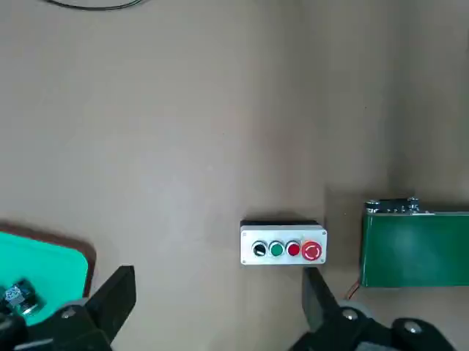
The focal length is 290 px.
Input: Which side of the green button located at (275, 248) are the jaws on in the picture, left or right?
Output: left
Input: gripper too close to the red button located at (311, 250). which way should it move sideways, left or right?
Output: left
